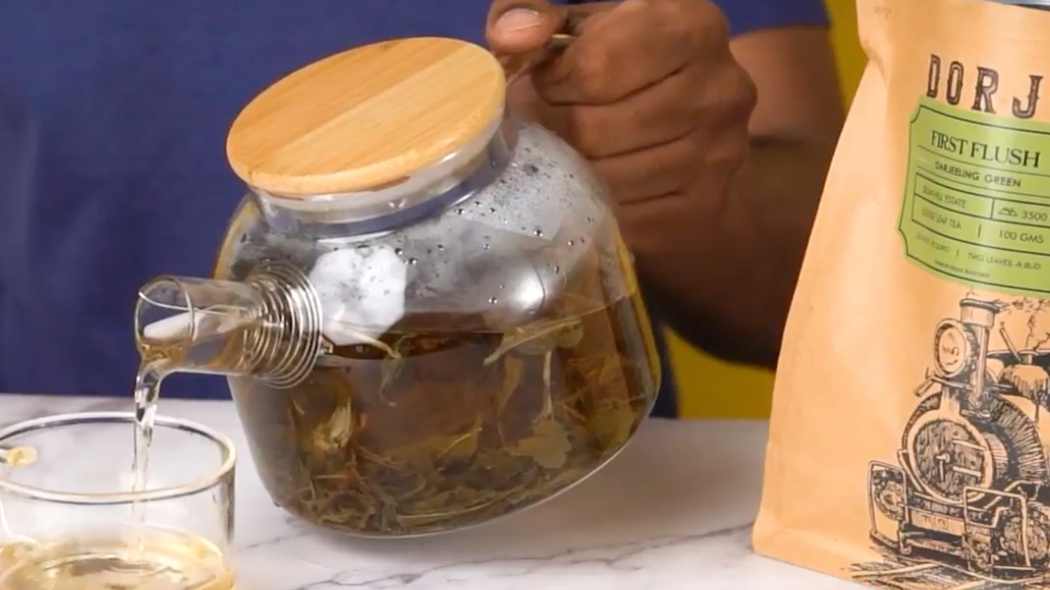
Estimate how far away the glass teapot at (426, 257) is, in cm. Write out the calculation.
Edges: (133, 312), (646, 312)
Actual span ≈ 19.6 cm
Span in the image = 646 - 133 = 513 px
Focal length ≈ 1870 px
Depth = focal length * actual span / span in the image = 1870 * 19.6 / 513 = 71.4 cm
